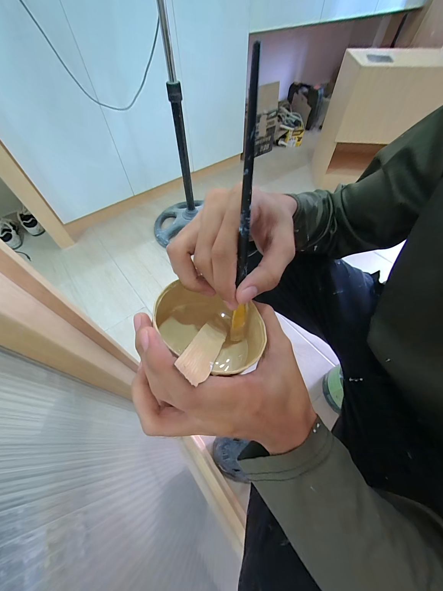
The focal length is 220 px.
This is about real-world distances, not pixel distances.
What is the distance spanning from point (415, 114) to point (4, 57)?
151.8 cm

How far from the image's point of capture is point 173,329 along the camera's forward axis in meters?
0.187

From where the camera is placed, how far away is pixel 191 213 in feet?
3.439

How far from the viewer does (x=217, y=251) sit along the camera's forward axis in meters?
0.142

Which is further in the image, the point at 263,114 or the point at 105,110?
the point at 263,114

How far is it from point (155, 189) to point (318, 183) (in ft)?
3.062

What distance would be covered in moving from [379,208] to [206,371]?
0.305 m

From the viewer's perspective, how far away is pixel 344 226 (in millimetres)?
346

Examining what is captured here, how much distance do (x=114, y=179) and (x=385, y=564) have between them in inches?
54.86

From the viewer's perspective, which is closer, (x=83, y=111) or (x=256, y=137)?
(x=83, y=111)

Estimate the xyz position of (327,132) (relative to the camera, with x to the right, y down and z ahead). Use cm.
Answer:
(58.0, -89.0, 118.9)

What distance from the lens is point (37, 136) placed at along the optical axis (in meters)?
0.863

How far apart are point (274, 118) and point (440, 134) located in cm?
153.7

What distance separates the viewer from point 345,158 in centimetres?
119.6

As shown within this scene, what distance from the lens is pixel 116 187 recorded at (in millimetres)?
1145

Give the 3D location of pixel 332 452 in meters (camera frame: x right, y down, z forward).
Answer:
(0.086, 0.121, 0.168)

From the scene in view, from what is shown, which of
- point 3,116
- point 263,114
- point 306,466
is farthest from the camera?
point 263,114

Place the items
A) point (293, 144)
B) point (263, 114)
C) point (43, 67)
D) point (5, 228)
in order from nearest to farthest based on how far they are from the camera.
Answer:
point (43, 67) < point (5, 228) < point (263, 114) < point (293, 144)

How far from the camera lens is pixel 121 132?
2.882ft

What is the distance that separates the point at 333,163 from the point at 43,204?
1430mm

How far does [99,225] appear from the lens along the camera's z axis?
3.699 ft

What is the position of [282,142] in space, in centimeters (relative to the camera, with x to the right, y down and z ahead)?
(42.3, -106.4, 151.8)
